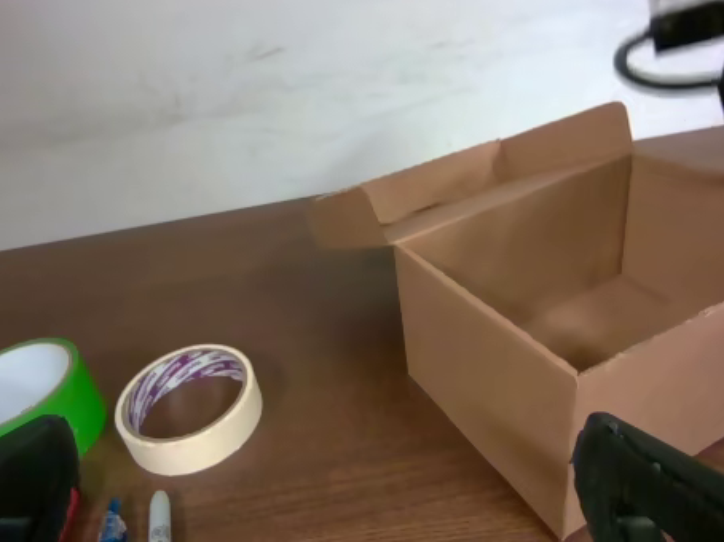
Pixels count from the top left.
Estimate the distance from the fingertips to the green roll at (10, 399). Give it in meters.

0.35 meters

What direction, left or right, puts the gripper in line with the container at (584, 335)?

right

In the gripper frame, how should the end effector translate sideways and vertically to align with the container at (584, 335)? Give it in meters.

0.17 meters to the right and 0.13 meters down

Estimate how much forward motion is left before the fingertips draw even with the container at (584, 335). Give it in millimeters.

218 millimeters

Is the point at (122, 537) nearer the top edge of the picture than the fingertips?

no

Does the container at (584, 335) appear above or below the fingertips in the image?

above

